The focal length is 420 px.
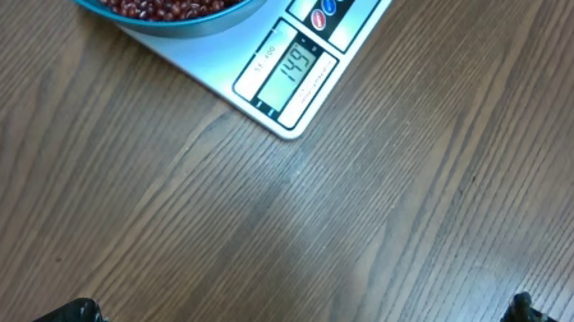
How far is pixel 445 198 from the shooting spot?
33.0cm

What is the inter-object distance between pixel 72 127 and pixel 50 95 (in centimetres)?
3.0

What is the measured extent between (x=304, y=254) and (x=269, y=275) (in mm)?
32

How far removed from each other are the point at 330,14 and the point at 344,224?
0.534 ft

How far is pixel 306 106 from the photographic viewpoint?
0.316m

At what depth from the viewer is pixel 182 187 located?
1.057 feet

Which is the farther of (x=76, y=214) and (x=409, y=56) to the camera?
(x=409, y=56)

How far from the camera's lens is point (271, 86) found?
314 millimetres

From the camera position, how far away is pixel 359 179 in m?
0.328

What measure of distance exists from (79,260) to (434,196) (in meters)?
0.278

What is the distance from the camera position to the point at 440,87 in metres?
0.339

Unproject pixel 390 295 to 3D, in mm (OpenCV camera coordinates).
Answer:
(82, 107, 320)

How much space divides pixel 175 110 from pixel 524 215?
29.5 centimetres

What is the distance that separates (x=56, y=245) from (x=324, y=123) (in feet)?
0.730

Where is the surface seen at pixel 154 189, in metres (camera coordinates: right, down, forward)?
(-0.101, 0.022, 0.321)

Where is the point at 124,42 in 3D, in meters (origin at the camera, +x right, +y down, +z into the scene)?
(-0.126, -0.092, 0.332)

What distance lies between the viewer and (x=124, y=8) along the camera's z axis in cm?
27.2

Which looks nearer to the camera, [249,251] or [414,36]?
[249,251]

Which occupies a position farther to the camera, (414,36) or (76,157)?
(414,36)

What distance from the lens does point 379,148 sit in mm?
331

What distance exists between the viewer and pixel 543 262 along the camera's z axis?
32.9cm
